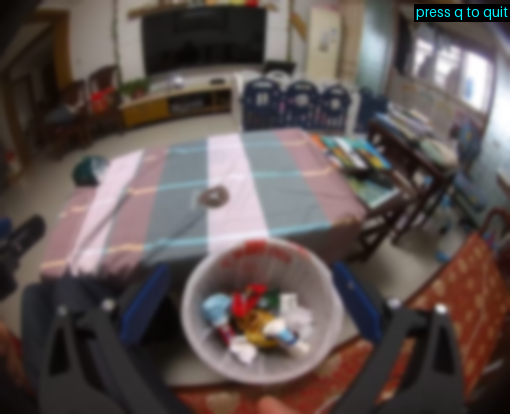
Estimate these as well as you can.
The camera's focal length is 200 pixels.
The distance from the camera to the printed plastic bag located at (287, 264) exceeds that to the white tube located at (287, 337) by 0.11 m.
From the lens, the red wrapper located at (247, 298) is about 0.35 m away.
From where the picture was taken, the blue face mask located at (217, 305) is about 0.34 m away.
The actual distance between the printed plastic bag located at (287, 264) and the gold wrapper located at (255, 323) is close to 0.14 m.
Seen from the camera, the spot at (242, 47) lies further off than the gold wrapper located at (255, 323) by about 1.67 m.
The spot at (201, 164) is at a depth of 0.61 m.
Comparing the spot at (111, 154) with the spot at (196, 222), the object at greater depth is the spot at (111, 154).
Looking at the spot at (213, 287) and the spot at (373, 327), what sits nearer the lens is the spot at (373, 327).
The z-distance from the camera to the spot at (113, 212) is 0.44 m.
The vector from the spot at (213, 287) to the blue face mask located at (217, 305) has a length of 0.05 m.
